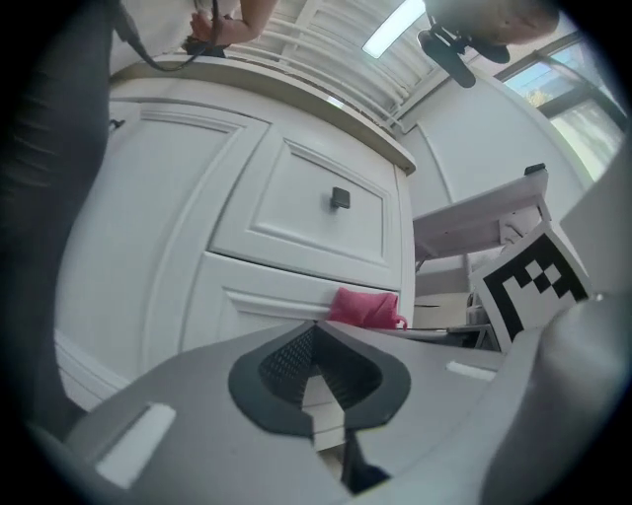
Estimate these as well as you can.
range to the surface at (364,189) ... 258 mm
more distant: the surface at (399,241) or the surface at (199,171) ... the surface at (399,241)
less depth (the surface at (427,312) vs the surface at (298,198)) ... the surface at (298,198)
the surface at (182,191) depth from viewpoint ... 133 mm
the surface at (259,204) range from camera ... 167 mm
